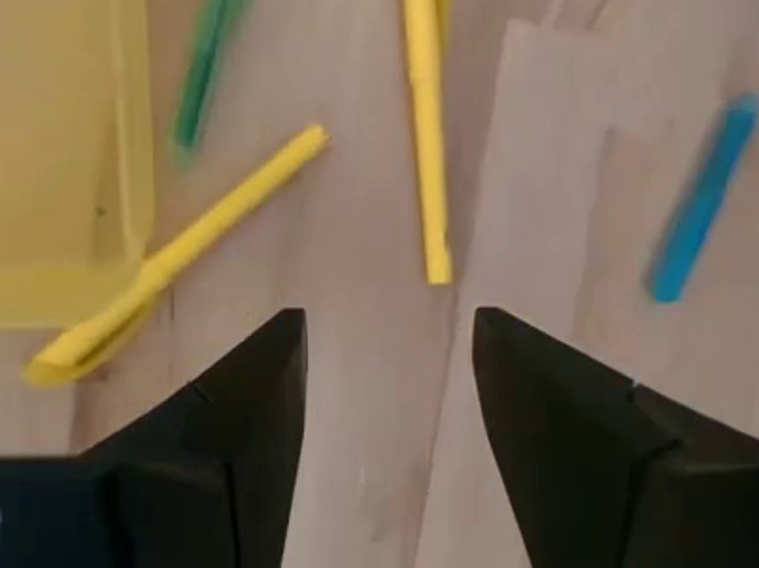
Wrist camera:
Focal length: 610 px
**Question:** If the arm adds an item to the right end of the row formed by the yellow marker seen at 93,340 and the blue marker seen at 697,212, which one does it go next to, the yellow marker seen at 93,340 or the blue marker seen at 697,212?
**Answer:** the blue marker

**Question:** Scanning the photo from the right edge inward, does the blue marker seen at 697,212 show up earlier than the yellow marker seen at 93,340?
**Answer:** yes

